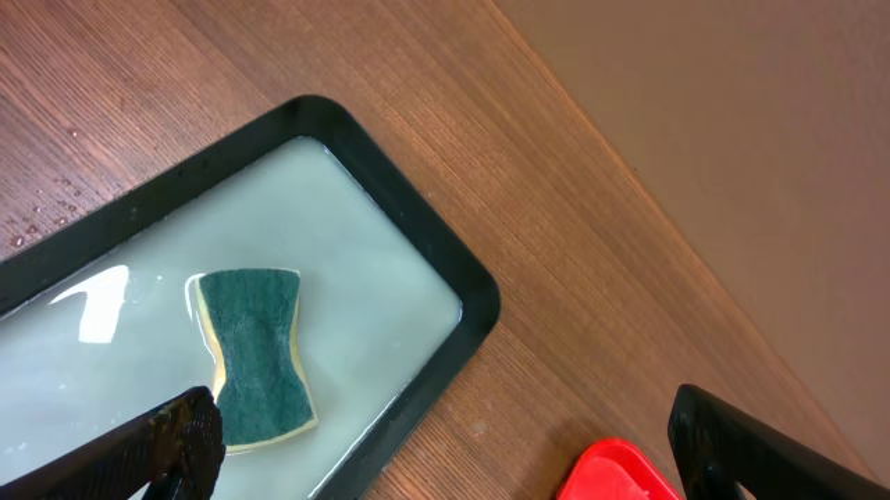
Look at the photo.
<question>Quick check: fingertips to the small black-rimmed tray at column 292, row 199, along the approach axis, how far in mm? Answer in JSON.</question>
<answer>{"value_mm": 205}</answer>
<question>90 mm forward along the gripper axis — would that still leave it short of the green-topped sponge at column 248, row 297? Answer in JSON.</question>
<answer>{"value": true}</answer>
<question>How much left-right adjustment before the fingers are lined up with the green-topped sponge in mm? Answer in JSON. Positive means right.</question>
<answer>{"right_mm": -102}</answer>
